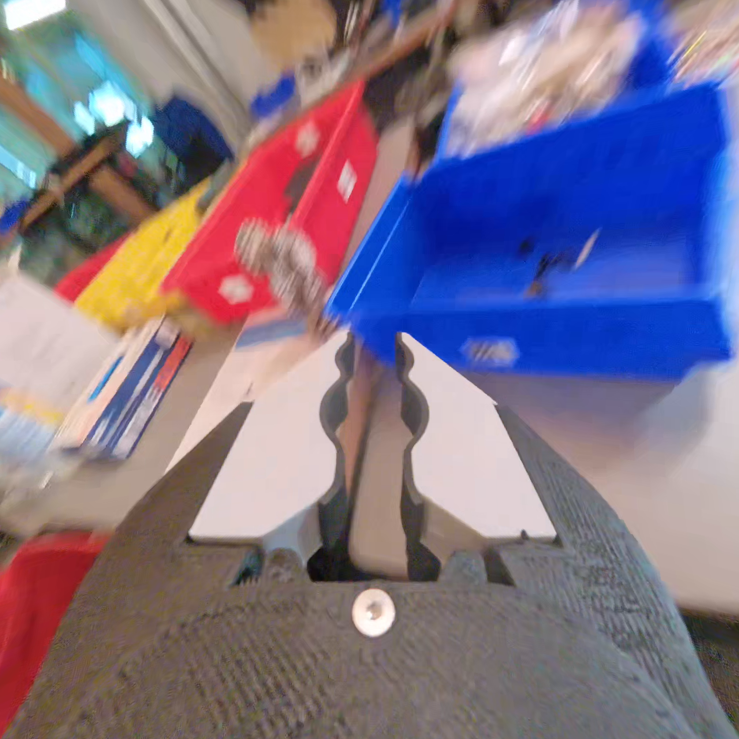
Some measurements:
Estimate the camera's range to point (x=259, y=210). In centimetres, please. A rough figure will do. Somewhere near 71 centimetres.
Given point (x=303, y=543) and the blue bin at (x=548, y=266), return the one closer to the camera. Closer: point (x=303, y=543)
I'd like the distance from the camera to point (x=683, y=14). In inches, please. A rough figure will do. The depth is 19 inches.
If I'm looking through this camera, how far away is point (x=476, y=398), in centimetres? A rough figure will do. I'd say 10 centimetres.
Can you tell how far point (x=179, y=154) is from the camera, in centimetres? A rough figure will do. Maybe 346 centimetres.
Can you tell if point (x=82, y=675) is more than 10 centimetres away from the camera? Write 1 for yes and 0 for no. 0
